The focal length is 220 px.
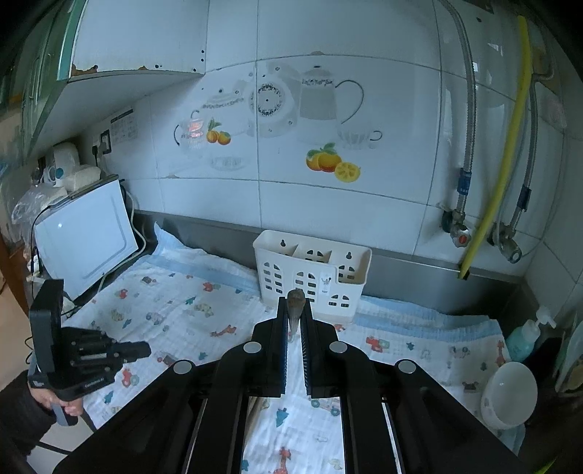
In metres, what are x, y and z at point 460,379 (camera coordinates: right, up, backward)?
(0.301, -0.232, -0.259)

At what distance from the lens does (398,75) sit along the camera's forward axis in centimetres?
25.1

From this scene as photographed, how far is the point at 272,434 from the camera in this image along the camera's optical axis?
228 mm

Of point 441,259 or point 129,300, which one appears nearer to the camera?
point 441,259

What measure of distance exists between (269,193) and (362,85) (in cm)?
27.6

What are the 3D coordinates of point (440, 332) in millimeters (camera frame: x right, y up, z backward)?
(303, -171, -356)

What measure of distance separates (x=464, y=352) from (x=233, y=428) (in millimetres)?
468

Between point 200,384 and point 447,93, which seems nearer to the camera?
point 200,384

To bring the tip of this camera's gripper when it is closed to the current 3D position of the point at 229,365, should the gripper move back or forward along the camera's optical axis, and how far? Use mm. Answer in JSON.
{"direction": "back", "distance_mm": 62}

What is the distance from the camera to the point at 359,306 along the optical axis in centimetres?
43.6

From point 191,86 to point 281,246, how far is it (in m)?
0.411

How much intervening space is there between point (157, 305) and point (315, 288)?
1.147 feet

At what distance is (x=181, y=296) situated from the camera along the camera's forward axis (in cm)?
45.7

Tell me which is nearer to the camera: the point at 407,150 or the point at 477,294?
the point at 407,150

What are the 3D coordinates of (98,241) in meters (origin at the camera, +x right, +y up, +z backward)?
(-0.539, 0.018, -0.458)

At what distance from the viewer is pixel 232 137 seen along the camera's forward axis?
40.7 cm

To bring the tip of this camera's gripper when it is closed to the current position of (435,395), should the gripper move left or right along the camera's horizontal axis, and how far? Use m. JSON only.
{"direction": "right", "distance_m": 0.045}

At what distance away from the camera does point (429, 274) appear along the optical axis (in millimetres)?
381

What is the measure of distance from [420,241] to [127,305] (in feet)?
2.156

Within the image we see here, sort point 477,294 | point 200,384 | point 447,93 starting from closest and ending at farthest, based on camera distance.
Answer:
1. point 200,384
2. point 447,93
3. point 477,294

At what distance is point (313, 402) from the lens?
0.273m

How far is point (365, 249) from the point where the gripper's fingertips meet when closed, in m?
0.274

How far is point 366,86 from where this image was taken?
281 millimetres

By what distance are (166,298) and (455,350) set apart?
62.5 centimetres

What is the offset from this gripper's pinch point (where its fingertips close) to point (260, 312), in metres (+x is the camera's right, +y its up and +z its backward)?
(-0.060, -0.092, -0.302)

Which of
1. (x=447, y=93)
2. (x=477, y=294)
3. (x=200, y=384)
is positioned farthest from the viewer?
(x=477, y=294)

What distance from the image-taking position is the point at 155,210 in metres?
0.599
